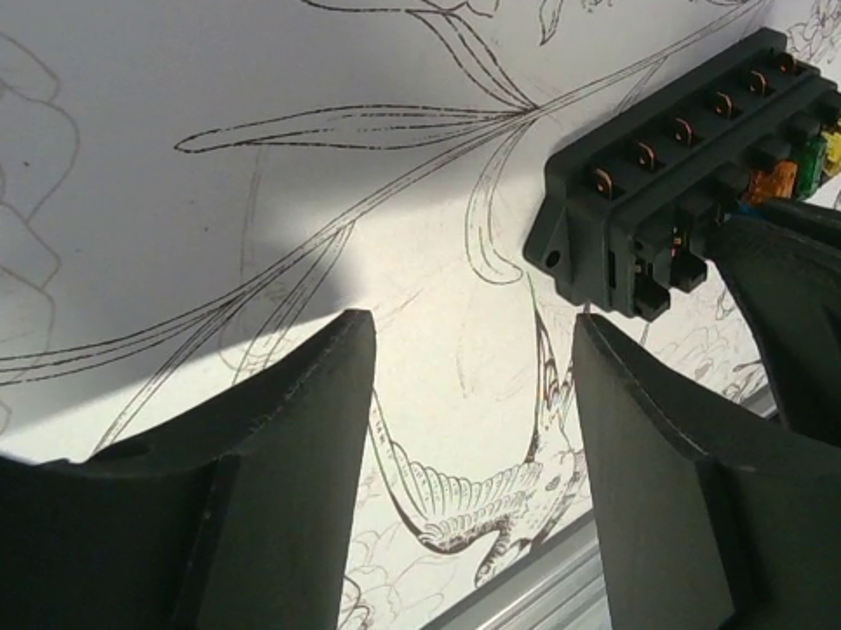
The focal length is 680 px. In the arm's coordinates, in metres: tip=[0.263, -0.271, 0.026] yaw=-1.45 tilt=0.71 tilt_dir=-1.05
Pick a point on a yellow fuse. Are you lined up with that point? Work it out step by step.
Yellow fuse: at (840, 136)
Going straight down, the gripper lands at: (398, 277)
Error right in the image ≈ 0.130 m
Error up in the image ≈ 0.010 m
Image right, in the arm's axes = (cos(yaw), sin(yaw)) = (cos(-1.45), sin(-1.45)) = (0.121, -0.993)
Image up, in the arm's axes = (-sin(yaw), cos(yaw)) = (0.993, 0.121)
Move = error right × image right + error up × image up = 0.130 × (0.121, -0.993) + 0.010 × (0.993, 0.121) = (0.026, -0.128) m
Goal = tip + move = (0.263, -0.271) + (0.026, -0.128) = (0.289, -0.399) m
Distance to move = √(0.026² + (-0.128)²) = 0.131 m
Lined up (within 0.02 m)? 0.131 ≥ 0.02, so no
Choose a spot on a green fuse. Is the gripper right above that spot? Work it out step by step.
Green fuse: at (810, 157)
Going straight down, the gripper lands at: (398, 277)
Error right in the image ≈ 0.117 m
Error up in the image ≈ 0.008 m
Image right, in the arm's axes = (cos(yaw), sin(yaw)) = (cos(-1.45), sin(-1.45)) = (0.121, -0.993)
Image up, in the arm's axes = (-sin(yaw), cos(yaw)) = (0.993, 0.121)
Move = error right × image right + error up × image up = 0.117 × (0.121, -0.993) + 0.008 × (0.993, 0.121) = (0.022, -0.115) m
Goal = tip + move = (0.263, -0.271) + (0.022, -0.115) = (0.285, -0.386) m
Distance to move = √(0.022² + (-0.115)²) = 0.117 m
Lined up (within 0.02 m)? 0.117 ≥ 0.02, so no
